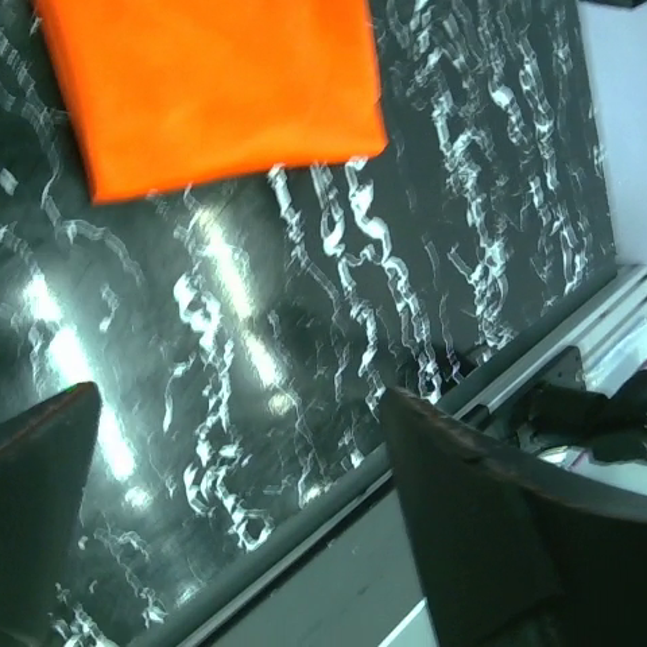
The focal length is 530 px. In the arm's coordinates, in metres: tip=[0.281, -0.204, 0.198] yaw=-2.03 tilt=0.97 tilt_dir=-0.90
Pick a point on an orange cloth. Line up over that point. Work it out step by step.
Orange cloth: at (185, 90)
Where the gripper would land: (70, 353)
Gap right in the picture ≈ 0.056 m
Gap up in the picture ≈ 0.155 m
Picture right, in the arm's axes = (cos(yaw), sin(yaw)) = (cos(-2.03), sin(-2.03)) = (-0.443, -0.896)
Picture up, in the arm's axes = (-sin(yaw), cos(yaw)) = (0.896, -0.443)
Move = gap right · picture right + gap up · picture up = 0.056 · (-0.443, -0.896) + 0.155 · (0.896, -0.443) = (0.114, -0.119) m
Target = tip + move = (0.281, -0.204) + (0.114, -0.119) = (0.395, -0.323) m
Distance to move = √(0.114² + (-0.119)²) = 0.165 m
Lined up to begin with (within 0.02 m)? 0.165 ≥ 0.02, so no
